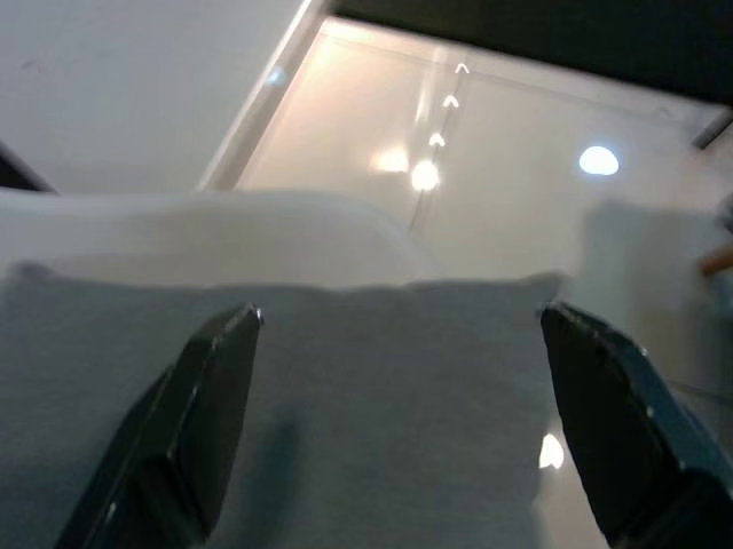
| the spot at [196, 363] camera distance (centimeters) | 8 |
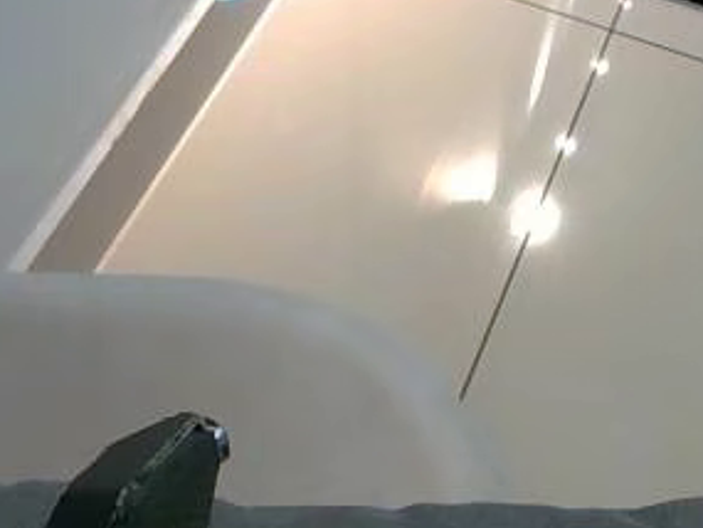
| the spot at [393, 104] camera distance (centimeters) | 102 |
